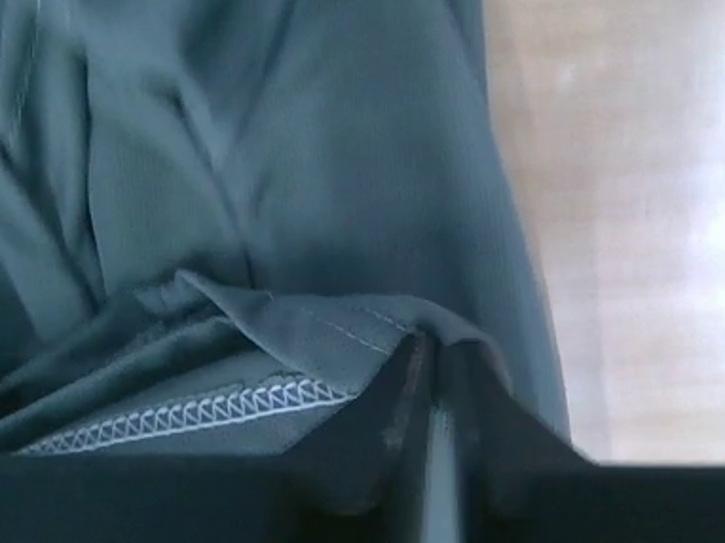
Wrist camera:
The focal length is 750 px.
### From where this photo was taken, how far away is the point at 376,171? Measure in centimeters. Roughly is fine.
approximately 17 centimetres

### From where this photo was taken, how far away is the point at 435,101? Measure in centimeters. Roughly is fine.
approximately 16 centimetres

### From where this photo was taken, how far away is the point at 183,374? Measure in centimeters. Roughly is fine.
approximately 19 centimetres

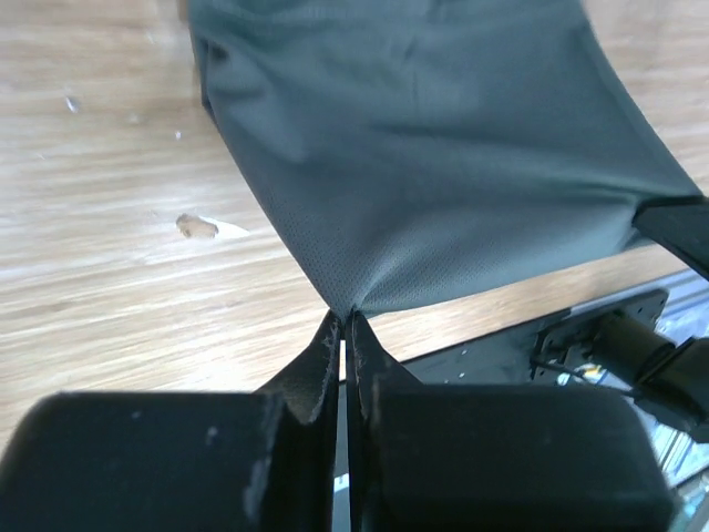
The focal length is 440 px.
### From where this photo was taken, how far away is the point at 342,313? Measure in centimeters. Roughly is fine.
approximately 14 centimetres

### From where this photo was taken, how far away is the point at 384,357? Measure in centimeters. Roughly is fine.
approximately 10 centimetres

### From where this photo was taken, how far away is the point at 624,153? Measure in centimeters. Roughly is fine.
approximately 24 centimetres

